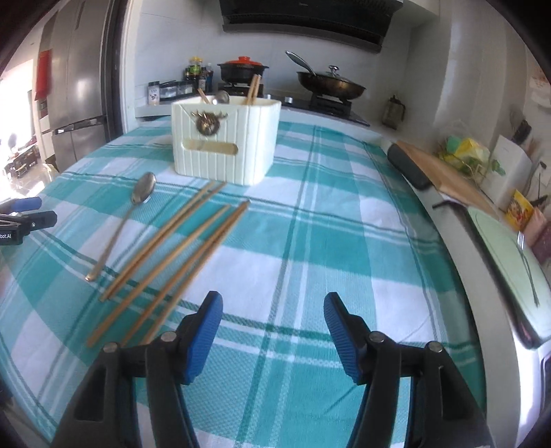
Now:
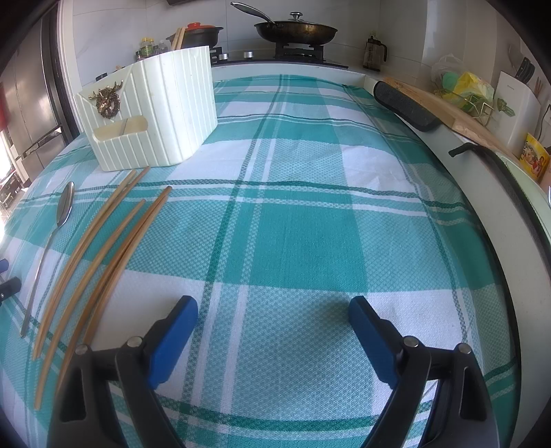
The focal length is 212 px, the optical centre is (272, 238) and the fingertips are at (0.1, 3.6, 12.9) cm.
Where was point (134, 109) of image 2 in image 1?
[230, 137]
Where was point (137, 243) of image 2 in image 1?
[230, 231]
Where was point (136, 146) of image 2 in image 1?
[220, 163]
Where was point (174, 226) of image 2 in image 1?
[256, 226]
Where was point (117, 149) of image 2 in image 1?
[201, 161]
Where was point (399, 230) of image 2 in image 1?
[390, 250]
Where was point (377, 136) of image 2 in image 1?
[384, 191]
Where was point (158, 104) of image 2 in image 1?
[250, 141]
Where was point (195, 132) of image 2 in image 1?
[263, 166]
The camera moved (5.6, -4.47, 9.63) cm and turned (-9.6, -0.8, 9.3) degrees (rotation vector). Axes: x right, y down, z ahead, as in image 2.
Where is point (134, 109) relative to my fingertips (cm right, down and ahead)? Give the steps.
Match in image 1: (230, 137)
Lens distortion: too large to triangulate
Depth ≈ 14.7 cm
Right of the camera ≈ -13.6 cm
Down from the camera ≈ -12.8 cm
Offset = (right, down, depth) - fingertips = (-13.6, -12.8, 14.7) - (0.1, 3.6, 12.9) = (-13.7, -16.4, 1.8) cm
Between the fingers? no
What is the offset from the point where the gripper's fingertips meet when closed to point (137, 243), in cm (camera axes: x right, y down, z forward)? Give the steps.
Match in image 1: (230, 231)
Lens distortion: too large to triangulate
Depth ≈ 14.1 cm
Right of the camera ≈ -10.5 cm
Down from the camera ≈ 0.4 cm
Offset = (right, down, depth) - fingertips = (-10.5, 0.4, 14.1) - (0.1, 3.6, 12.9) = (-10.6, -3.2, 1.2) cm
Between the fingers? no
